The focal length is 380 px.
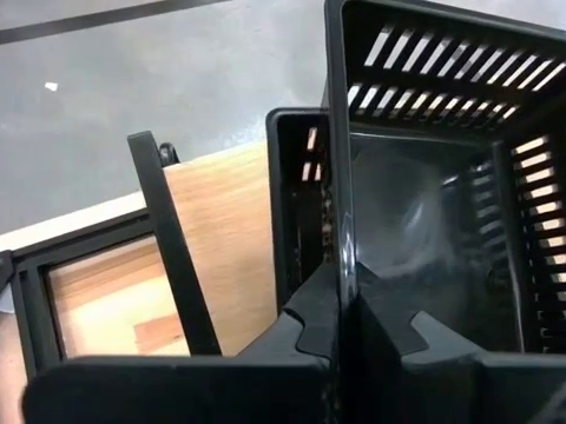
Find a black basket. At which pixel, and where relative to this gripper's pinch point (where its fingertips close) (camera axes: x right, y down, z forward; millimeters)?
(485, 200), offset (86, -26, 80)

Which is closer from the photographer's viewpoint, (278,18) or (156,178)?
(156,178)

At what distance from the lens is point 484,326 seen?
0.564ft

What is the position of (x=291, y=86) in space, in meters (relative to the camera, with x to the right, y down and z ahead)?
(0.037, -0.486, 1.481)

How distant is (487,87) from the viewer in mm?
169

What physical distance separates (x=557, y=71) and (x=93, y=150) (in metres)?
1.393

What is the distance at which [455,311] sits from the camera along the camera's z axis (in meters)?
0.171

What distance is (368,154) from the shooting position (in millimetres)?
186

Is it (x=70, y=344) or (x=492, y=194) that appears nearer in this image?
(x=492, y=194)

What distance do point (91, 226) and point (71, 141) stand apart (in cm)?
115.4

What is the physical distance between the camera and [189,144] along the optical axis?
1.349m

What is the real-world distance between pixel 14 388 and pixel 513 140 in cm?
38.4

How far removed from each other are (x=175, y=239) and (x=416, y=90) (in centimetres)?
13.0

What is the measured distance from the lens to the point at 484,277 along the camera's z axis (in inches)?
6.99

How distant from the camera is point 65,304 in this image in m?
0.328

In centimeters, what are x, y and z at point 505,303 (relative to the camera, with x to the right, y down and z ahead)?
(10.8, 4.4, 17.6)

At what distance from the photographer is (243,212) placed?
0.209 metres

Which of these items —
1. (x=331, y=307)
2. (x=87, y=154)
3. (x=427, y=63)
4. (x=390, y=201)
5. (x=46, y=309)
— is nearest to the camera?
(x=331, y=307)
